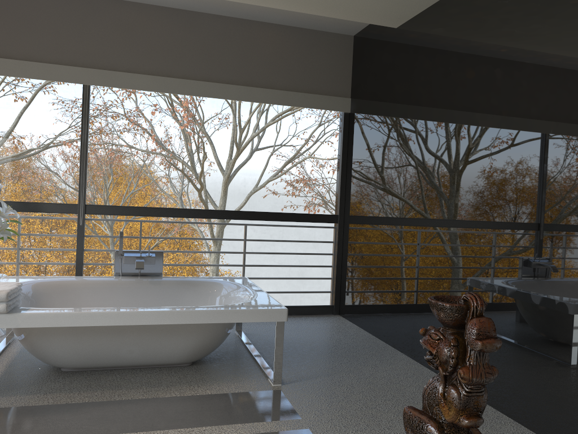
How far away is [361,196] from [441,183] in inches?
54.0

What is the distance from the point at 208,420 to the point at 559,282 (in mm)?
2006

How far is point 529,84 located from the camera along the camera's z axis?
2.89m

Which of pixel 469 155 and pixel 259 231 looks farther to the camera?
pixel 259 231

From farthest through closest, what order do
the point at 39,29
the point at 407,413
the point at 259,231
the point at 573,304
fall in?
1. the point at 259,231
2. the point at 39,29
3. the point at 573,304
4. the point at 407,413

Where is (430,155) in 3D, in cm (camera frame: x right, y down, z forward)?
(109, -43, 383)

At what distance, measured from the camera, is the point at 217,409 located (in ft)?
9.33

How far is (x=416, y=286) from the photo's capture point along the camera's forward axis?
3.95 meters

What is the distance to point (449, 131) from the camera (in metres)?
3.62

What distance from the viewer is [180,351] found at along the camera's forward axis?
3.38 meters

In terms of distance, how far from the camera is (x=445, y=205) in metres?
3.63

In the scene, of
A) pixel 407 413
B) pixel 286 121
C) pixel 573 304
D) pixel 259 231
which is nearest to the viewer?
pixel 407 413

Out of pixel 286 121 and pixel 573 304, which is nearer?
pixel 573 304

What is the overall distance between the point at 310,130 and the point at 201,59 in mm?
2875

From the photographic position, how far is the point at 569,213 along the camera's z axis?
258cm

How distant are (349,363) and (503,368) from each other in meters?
1.17

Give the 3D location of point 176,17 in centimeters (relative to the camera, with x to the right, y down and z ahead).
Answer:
(-108, -186, 481)

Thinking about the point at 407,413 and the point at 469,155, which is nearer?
the point at 407,413

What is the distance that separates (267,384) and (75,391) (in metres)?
1.17

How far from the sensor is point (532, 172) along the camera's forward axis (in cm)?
284

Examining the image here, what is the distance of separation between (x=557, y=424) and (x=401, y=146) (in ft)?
7.89

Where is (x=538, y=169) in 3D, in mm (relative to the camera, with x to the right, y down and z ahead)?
(1393, -235, 2792)

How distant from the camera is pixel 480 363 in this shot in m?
0.75
